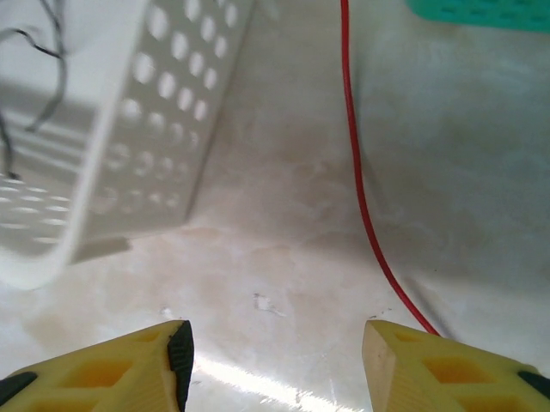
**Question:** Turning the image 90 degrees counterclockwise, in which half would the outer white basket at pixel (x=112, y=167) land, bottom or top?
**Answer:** bottom

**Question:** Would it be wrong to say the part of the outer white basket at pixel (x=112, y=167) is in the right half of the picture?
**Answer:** yes

